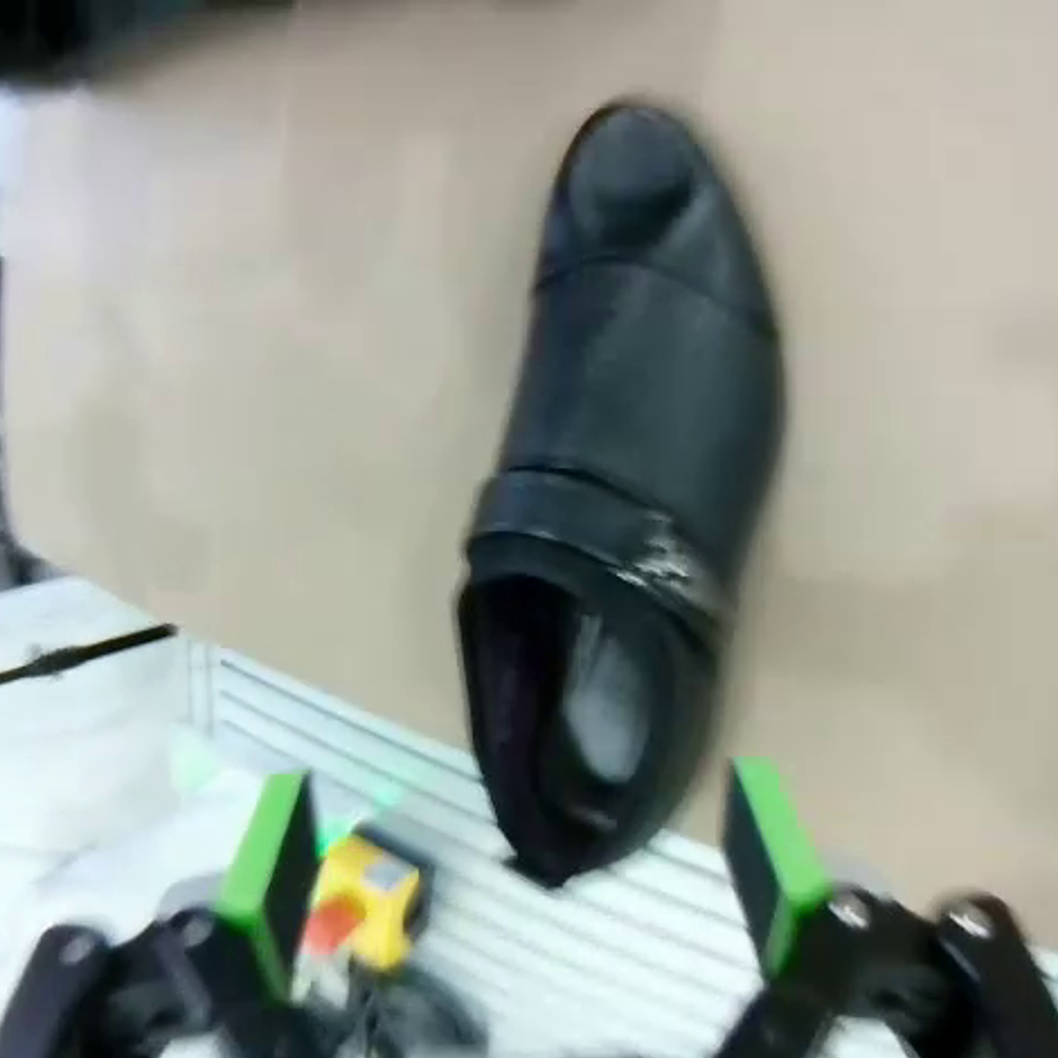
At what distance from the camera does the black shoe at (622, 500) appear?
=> Depth: 24.4 cm.
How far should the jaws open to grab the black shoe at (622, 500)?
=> The black shoe at (622, 500): about 8.7 cm.
